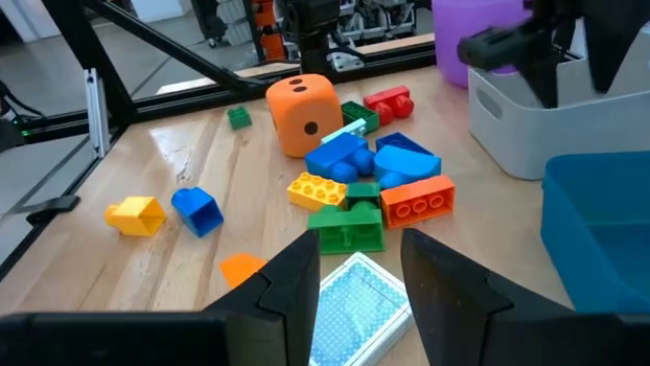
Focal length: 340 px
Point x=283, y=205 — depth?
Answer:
approximately 36.7 cm
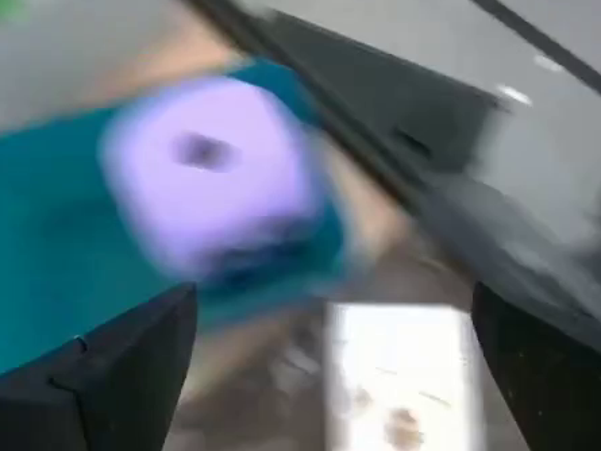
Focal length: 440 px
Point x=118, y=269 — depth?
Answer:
approximately 25.7 cm
